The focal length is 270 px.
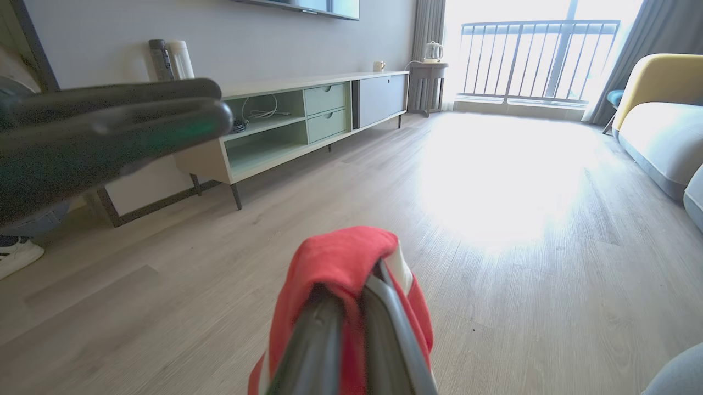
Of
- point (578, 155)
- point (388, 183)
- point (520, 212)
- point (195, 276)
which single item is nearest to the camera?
point (195, 276)

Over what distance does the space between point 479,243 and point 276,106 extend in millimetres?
1210

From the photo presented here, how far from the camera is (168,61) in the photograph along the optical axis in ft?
3.88

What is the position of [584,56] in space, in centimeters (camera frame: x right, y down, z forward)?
(242.4, -145.5, 271.6)

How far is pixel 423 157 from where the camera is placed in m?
1.87

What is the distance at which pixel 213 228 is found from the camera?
116.3 cm

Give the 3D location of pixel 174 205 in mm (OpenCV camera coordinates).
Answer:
(-894, 44, 1369)

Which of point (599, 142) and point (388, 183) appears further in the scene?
point (599, 142)

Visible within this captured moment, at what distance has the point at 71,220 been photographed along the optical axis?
1.28 meters

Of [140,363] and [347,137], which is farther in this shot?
[347,137]

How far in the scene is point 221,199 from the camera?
140.7cm

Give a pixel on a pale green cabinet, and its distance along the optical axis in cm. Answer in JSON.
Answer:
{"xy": [311, 109], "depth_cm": 154.7}

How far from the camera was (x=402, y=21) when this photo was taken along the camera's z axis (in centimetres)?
288.4

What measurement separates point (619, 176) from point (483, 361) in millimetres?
1570

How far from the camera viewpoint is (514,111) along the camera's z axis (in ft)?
10.11

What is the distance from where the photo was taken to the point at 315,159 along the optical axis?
1.92 m

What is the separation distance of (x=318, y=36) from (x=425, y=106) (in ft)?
5.53

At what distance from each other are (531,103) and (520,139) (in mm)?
1175

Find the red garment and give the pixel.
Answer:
(335, 255)
